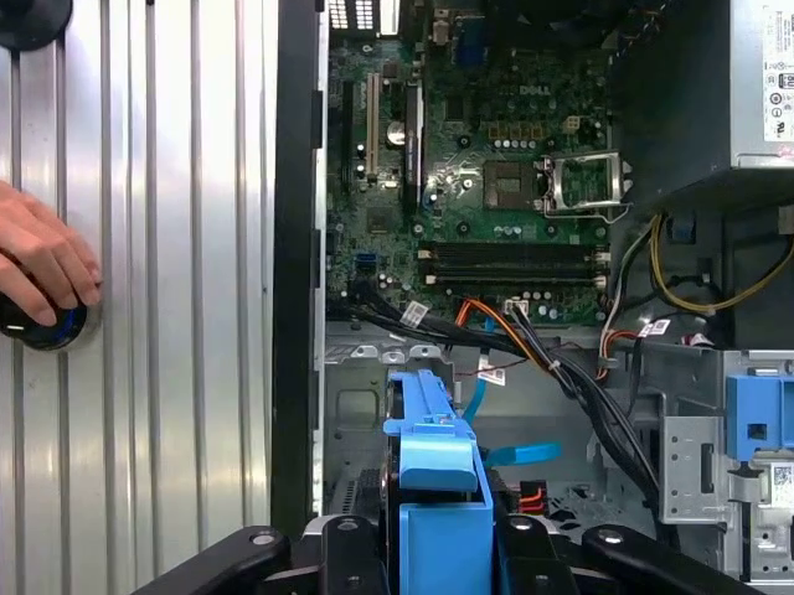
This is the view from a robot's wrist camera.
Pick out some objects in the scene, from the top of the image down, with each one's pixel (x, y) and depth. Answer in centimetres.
- grey power supply: [705, 93]; 30.4 cm
- green motherboard: [436, 189]; 42.0 cm
- black cable bundle: [612, 427]; 32.3 cm

